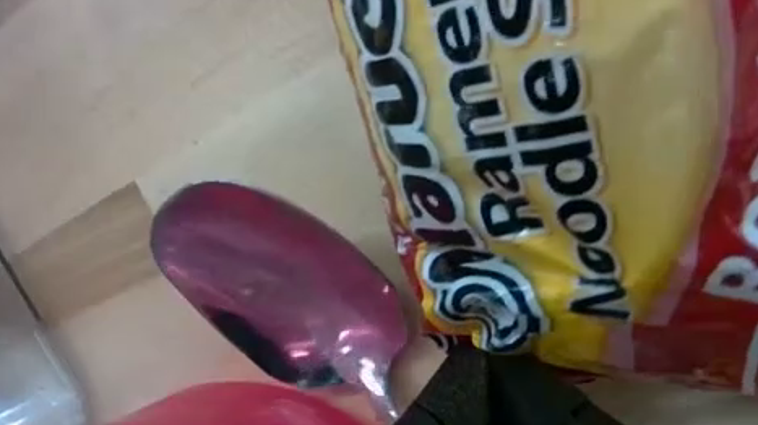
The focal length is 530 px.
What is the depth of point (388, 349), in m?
0.111
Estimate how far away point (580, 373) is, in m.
0.098
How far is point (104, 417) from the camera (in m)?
0.149
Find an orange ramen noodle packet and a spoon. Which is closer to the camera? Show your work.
Orange ramen noodle packet: at (656, 128), depth ≈ 7.5 cm
Spoon: at (273, 276), depth ≈ 10.0 cm
Depths: 7.5 < 10.0
Closer to the camera: orange ramen noodle packet
